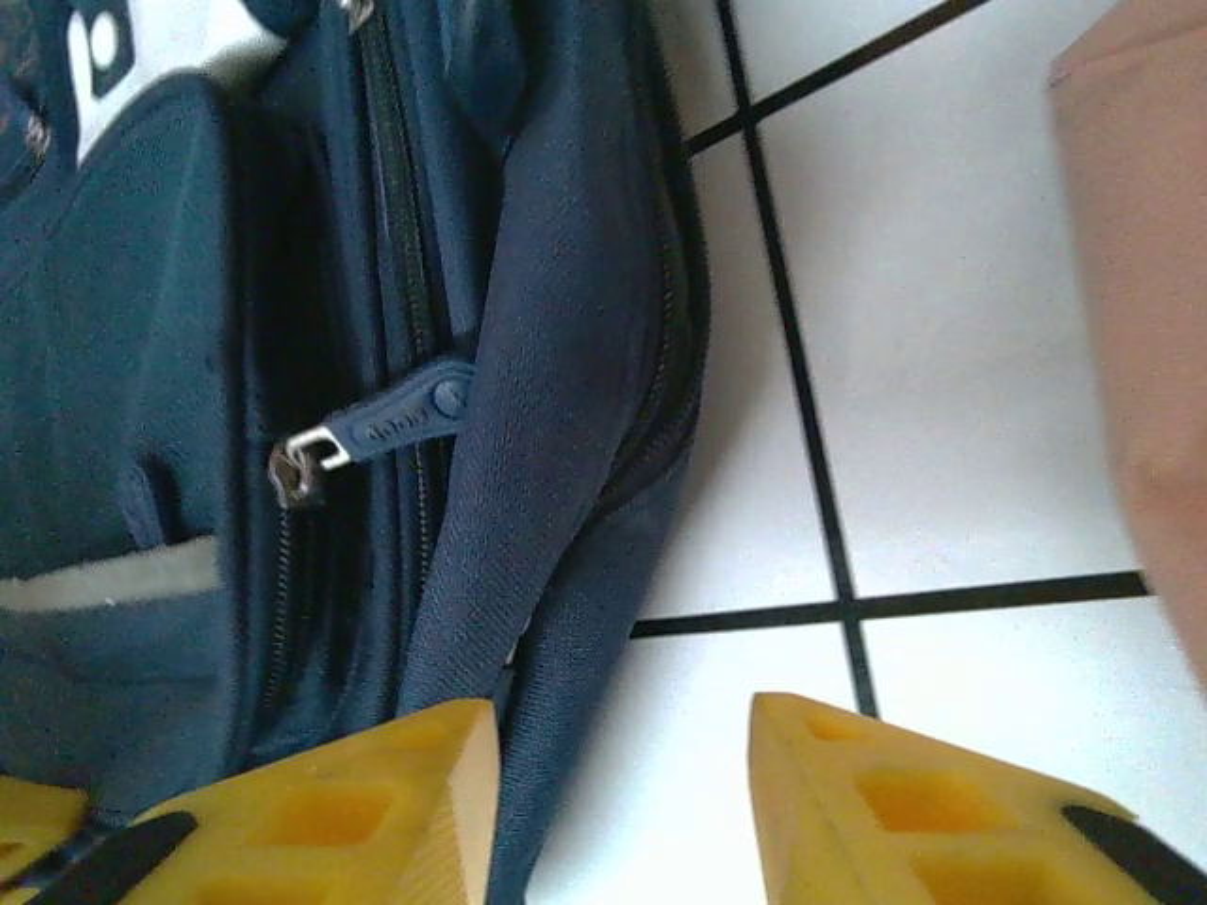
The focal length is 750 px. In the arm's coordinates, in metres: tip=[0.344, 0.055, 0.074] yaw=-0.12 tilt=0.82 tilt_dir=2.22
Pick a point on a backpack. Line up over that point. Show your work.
Backpack: pixel (353, 340)
Going straight down, the gripper lands at: (815, 657)
Offset right in the picture ≈ -0.071 m
Offset up in the picture ≈ 0.065 m
Picture right, in the arm's axes = (cos(yaw), sin(yaw)) = (cos(-0.12), sin(-0.12)) = (0.993, -0.120)
Picture up, in the arm's axes = (-sin(yaw), cos(yaw)) = (0.120, 0.993)
Move = offset right × picture right + offset up × picture up = -0.071 × (0.993, -0.120) + 0.065 × (0.120, 0.993) = (-0.063, 0.073) m
Target = tip + move = (0.344, 0.055) + (-0.063, 0.073) = (0.281, 0.128) m
Distance to move = √((-0.063)² + 0.073²) = 0.096 m
Lined up already (within 0.02 m)? 0.096 ≥ 0.02, so no
